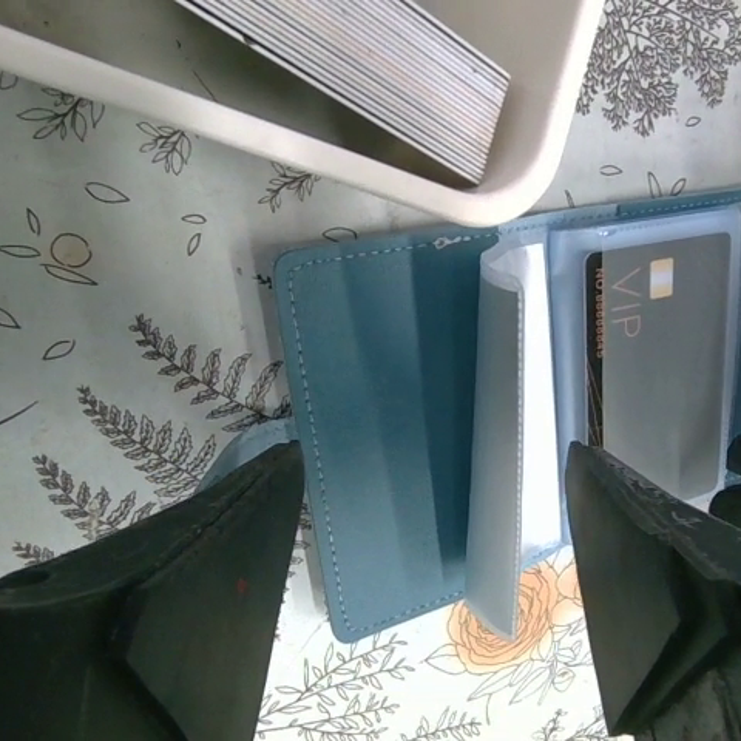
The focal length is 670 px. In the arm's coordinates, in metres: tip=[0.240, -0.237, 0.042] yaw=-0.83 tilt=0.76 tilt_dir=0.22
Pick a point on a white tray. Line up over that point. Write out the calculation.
White tray: pixel (128, 53)
Going straight down, the gripper lands at: (396, 429)
Offset right in the picture ~ -0.054 m
Offset up in the picture ~ 0.086 m
Picture right, in the arm's axes = (cos(yaw), sin(yaw)) = (cos(-0.83), sin(-0.83)) = (0.675, -0.738)
Picture up, in the arm's axes = (-sin(yaw), cos(yaw)) = (0.738, 0.675)
Move = offset right * picture right + offset up * picture up = -0.054 * (0.675, -0.738) + 0.086 * (0.738, 0.675) = (0.027, 0.098) m
Goal = tip + move = (0.240, -0.237) + (0.027, 0.098) = (0.267, -0.139) m
Length of the move = sqrt(0.027**2 + 0.098**2) = 0.102 m
Already lined up (within 0.02 m)? 0.102 >= 0.02, so no
